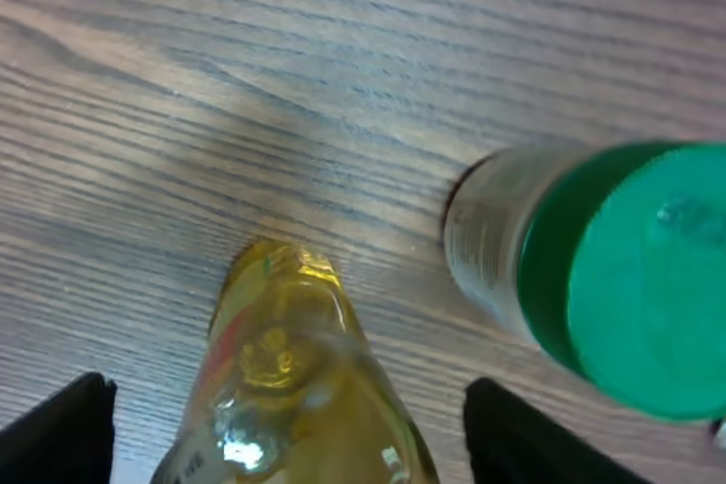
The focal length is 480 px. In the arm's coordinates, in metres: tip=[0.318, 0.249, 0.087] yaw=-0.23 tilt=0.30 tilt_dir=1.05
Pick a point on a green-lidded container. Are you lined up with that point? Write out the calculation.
Green-lidded container: at (609, 242)
Spot straight below the gripper: (282, 285)
Gap right in the image ≈ 0.069 m
Gap up in the image ≈ 0.031 m
Image right, in the arm's axes = (cos(yaw), sin(yaw)) = (cos(-0.23), sin(-0.23)) = (0.974, -0.228)
Image up, in the arm's axes = (-sin(yaw), cos(yaw)) = (0.228, 0.974)
Move = gap right × image right + gap up × image up = 0.069 × (0.974, -0.228) + 0.031 × (0.228, 0.974) = (0.074, 0.014) m
Target = tip + move = (0.318, 0.249) + (0.074, 0.014) = (0.392, 0.263) m
Distance to move = √(0.074² + 0.014²) = 0.075 m
Lined up (within 0.02 m)? 0.075 ≥ 0.02, so no
